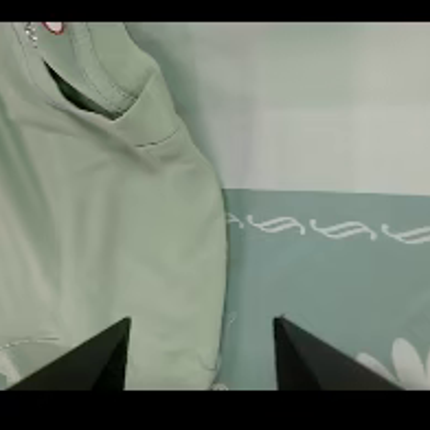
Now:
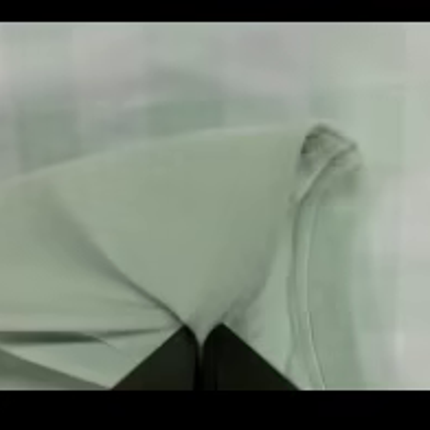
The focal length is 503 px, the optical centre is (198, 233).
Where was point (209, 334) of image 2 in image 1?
on the gripper
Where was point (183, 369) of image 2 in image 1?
on the gripper
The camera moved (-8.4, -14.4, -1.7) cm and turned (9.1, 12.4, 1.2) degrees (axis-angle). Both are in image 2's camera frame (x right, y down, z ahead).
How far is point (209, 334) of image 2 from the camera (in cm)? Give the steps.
In image 1: it moves with the camera, so can't triangulate
Depth: about 17.7 cm
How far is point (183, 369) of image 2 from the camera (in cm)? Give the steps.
In image 1: it moves with the camera, so can't triangulate
Depth: about 14.4 cm
